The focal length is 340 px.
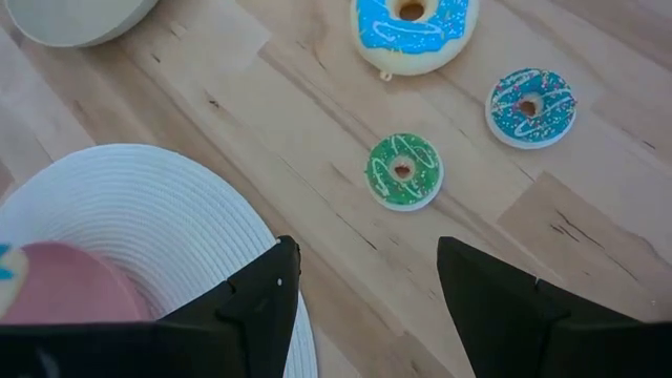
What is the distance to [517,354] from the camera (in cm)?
6.8

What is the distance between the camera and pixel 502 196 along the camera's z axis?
0.213 meters

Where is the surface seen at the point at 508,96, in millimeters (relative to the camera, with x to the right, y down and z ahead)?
(104, -58, 204)

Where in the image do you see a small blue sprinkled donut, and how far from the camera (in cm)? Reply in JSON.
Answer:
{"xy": [530, 105], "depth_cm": 20.1}

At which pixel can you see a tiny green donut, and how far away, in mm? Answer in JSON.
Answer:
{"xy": [404, 170], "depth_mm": 225}

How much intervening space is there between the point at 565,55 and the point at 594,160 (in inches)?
2.71

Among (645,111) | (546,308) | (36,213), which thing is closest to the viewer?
(546,308)

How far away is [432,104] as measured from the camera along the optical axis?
0.758 feet

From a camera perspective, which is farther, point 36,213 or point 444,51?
point 36,213

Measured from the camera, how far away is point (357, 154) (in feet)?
0.790

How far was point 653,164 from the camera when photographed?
0.194 m

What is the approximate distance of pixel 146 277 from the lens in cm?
27.1

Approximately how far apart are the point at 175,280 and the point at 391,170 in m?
0.185

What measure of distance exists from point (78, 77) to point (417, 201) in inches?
13.14

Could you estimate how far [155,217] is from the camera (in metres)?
0.275

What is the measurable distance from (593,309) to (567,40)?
0.216m

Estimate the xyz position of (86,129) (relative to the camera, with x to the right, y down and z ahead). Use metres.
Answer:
(-0.228, -0.057, 0.309)

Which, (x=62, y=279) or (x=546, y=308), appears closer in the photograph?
(x=546, y=308)

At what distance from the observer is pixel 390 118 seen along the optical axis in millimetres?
238

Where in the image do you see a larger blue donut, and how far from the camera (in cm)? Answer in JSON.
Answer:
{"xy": [413, 32], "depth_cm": 21.0}
